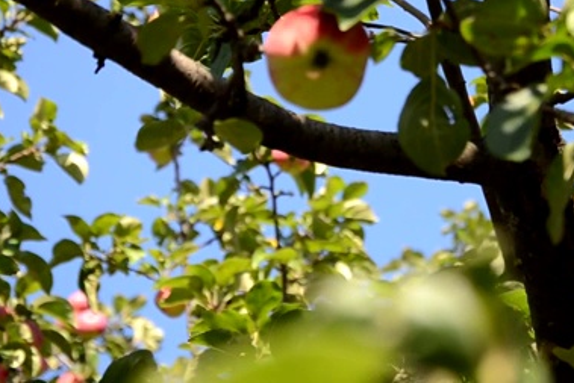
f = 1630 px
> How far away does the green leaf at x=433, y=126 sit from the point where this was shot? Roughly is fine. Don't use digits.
one hundred nine centimetres
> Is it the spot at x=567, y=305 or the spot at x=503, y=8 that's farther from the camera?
the spot at x=567, y=305
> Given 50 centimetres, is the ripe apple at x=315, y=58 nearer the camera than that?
no
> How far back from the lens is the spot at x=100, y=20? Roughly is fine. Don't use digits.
one hundred sixteen centimetres
